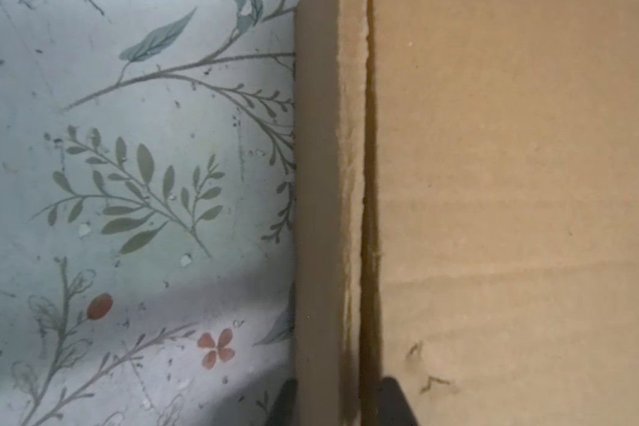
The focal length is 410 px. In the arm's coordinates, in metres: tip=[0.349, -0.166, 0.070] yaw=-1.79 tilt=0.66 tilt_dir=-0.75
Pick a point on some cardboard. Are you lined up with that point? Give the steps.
Cardboard: pixel (573, 150)
Where the gripper would land, going straight down: (277, 336)
Offset right in the picture: about 0.089 m
Offset up in the picture: about 0.060 m
Picture right, in the arm's axes = (cos(yaw), sin(yaw)) = (cos(-1.79), sin(-1.79)) = (-0.217, -0.976)
Picture up, in the arm's axes = (-sin(yaw), cos(yaw)) = (0.976, -0.217)
Move = offset right * picture right + offset up * picture up = 0.089 * (-0.217, -0.976) + 0.060 * (0.976, -0.217) = (0.039, -0.100) m
New position = tip + move = (0.349, -0.166) + (0.039, -0.100) = (0.388, -0.266) m
Length of the move = sqrt(0.039^2 + (-0.100)^2) = 0.107 m
Lined up (within 0.02 m)? 0.107 >= 0.02, so no
